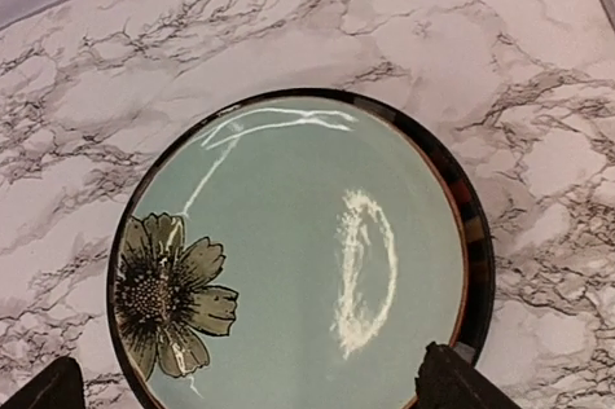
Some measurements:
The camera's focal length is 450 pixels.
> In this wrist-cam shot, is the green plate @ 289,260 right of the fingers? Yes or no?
Yes.
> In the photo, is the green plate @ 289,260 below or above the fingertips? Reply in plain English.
In the photo, the green plate @ 289,260 is above the fingertips.
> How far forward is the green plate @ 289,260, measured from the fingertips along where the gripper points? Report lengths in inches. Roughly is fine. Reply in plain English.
The remaining forward travel before the fingers are even with the green plate @ 289,260 is 5 inches.
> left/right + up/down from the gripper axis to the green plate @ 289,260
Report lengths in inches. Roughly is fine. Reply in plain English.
In the gripper's frame, pointing the fingers straight at the green plate @ 289,260 calls for a shift of 1 inch right and 3 inches down.
